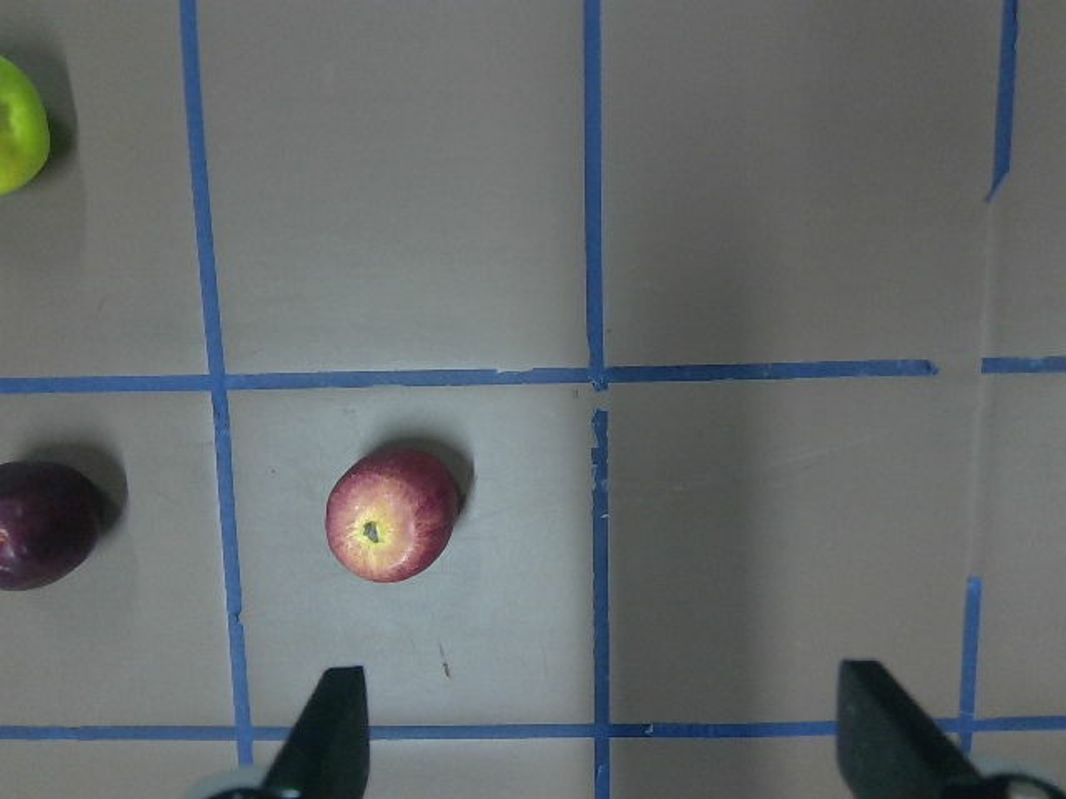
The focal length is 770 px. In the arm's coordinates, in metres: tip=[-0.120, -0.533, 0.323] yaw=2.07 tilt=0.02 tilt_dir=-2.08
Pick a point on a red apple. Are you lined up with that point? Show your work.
Red apple: at (392, 516)
Where the gripper would land: (567, 444)
Offset right in the picture ≈ -0.100 m
Offset up in the picture ≈ -0.030 m
Picture right, in the arm's axes = (cos(yaw), sin(yaw)) = (cos(2.07), sin(2.07)) = (-0.479, 0.878)
Picture up, in the arm's axes = (-sin(yaw), cos(yaw)) = (-0.878, -0.479)
Move = offset right × picture right + offset up × picture up = -0.100 × (-0.479, 0.878) + (-0.030) × (-0.878, -0.479) = (0.074, -0.073) m
Goal = tip + move = (-0.120, -0.533) + (0.074, -0.073) = (-0.046, -0.606) m
Distance to move = √(0.074² + (-0.073)²) = 0.104 m
Lined up (within 0.02 m)? 0.104 ≥ 0.02, so no
